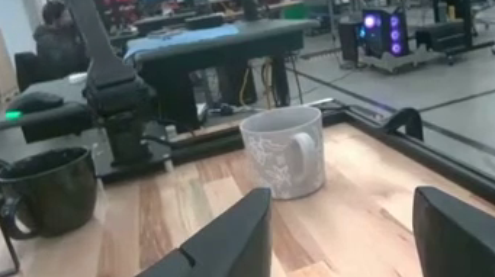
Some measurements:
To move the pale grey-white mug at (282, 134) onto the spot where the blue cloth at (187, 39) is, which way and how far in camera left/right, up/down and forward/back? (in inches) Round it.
10 in to the left, 9 in up, 25 in forward
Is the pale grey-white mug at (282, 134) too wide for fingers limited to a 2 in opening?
yes
